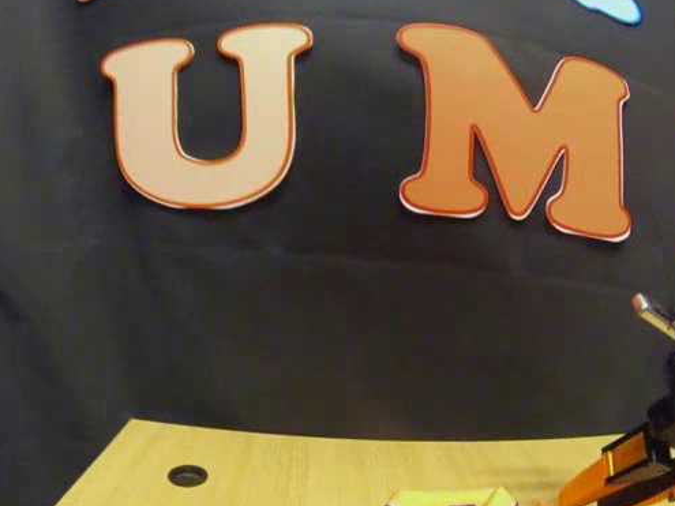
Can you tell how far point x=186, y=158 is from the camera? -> 22.7 in
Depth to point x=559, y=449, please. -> 22.7 in
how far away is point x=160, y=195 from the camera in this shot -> 22.7 in
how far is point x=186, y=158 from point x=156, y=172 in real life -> 1.9 in
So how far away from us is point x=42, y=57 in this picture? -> 21.7 in
